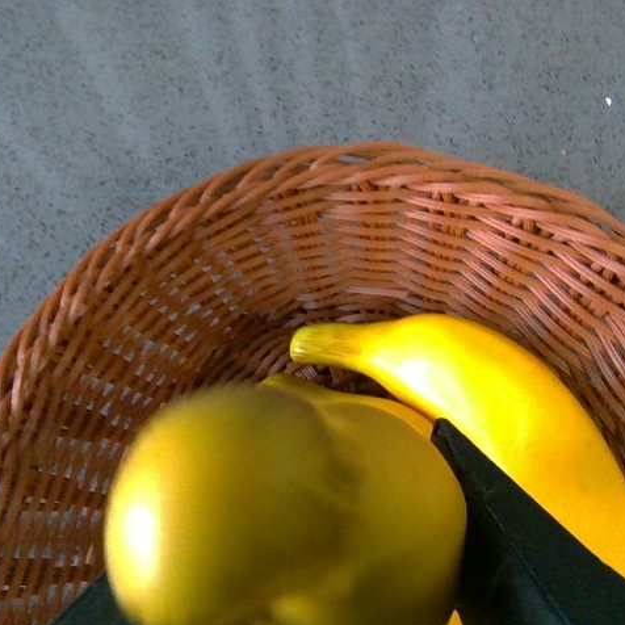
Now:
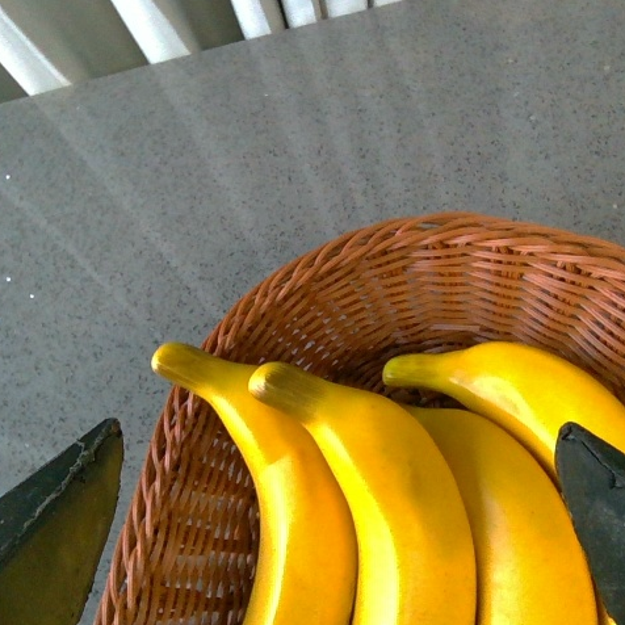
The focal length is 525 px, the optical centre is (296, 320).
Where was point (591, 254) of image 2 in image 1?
[555, 209]
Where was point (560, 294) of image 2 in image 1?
[510, 259]
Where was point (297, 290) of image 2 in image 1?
[175, 237]
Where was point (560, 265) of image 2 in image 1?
[515, 222]
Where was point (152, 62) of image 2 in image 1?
out of view
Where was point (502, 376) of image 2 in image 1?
[436, 362]
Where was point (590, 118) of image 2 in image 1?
[540, 46]
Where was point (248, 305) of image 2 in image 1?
[106, 255]
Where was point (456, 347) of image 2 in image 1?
[377, 316]
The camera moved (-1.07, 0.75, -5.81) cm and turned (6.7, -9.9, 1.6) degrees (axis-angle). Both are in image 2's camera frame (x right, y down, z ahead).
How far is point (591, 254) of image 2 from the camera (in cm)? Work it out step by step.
Same point in image 1: (555, 209)
Lens distortion: small
Without the rotation = (555, 209) rotated by (-6.7, 9.9, -1.6) degrees = (670, 254)
Shift in x = 670 - 591 = 79 px
Pixels from centre = 670 - 296 = 374 px
Depth = (focal length · move right - pixels from centre · move ahead) / shift = (525 · (-1.07) - 374 · (-5.81)) / 79 = (-561.75 - (-2172.94)) / 79 = 1611.19 / 79 = 20.4 cm
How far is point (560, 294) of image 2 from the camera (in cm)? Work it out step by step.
Same point in image 1: (510, 259)
Lens distortion: small
Without the rotation = (510, 259) rotated by (-6.7, 9.9, -1.6) degrees = (622, 310)
Shift in x = 622 - 560 = 62 px
Pixels from centre = 622 - 296 = 326 px
Depth = (focal length · move right - pixels from centre · move ahead) / shift = (525 · (-1.07) - 326 · (-5.81)) / 62 = (-561.75 - (-1894.06)) / 62 = 1332.31 / 62 = 21.5 cm
